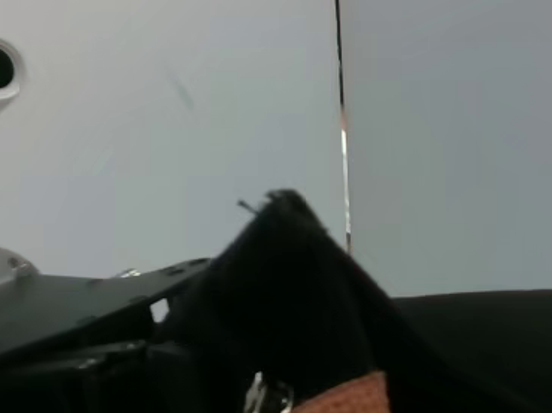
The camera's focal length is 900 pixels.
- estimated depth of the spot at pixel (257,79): 86.4 cm
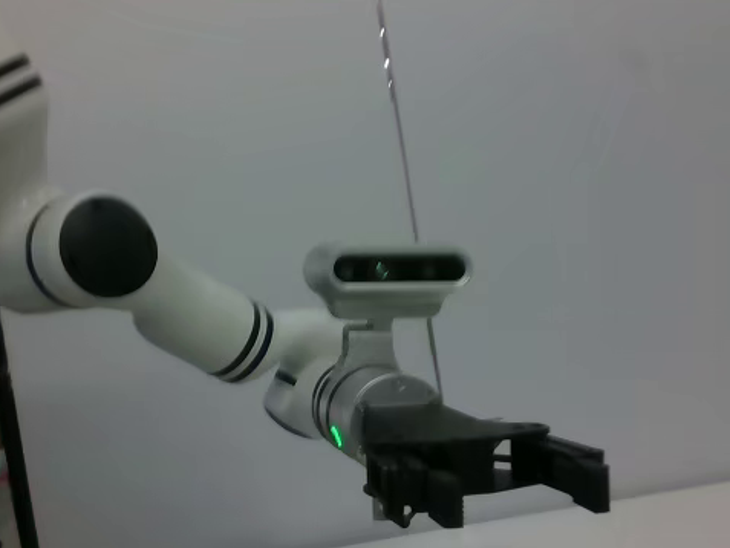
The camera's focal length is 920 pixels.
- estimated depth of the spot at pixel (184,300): 56.8 cm
